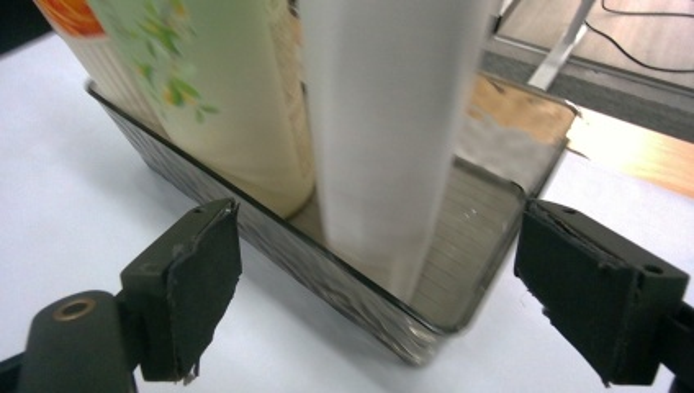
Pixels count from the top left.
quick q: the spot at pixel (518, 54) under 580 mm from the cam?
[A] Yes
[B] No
B
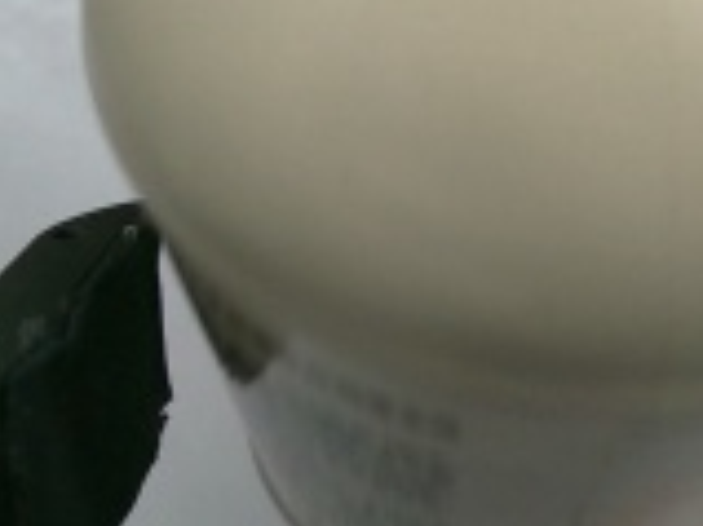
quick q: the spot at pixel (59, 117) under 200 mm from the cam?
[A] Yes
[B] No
B
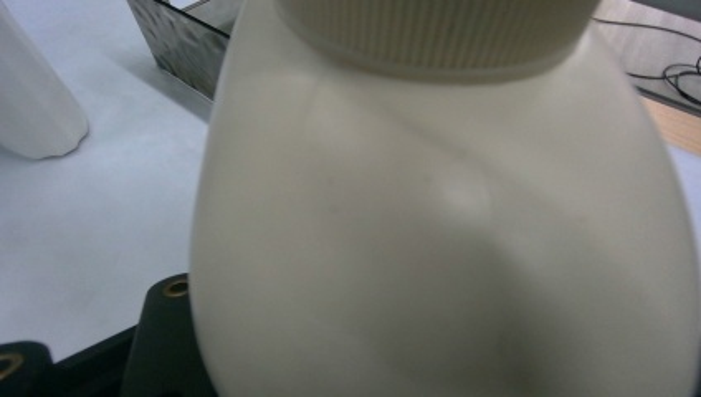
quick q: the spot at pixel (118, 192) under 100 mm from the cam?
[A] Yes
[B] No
B
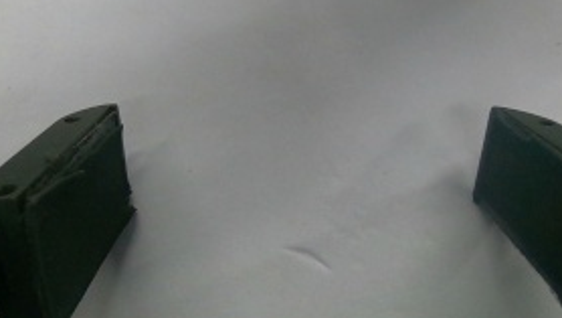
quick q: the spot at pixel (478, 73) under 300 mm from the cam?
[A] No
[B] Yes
B
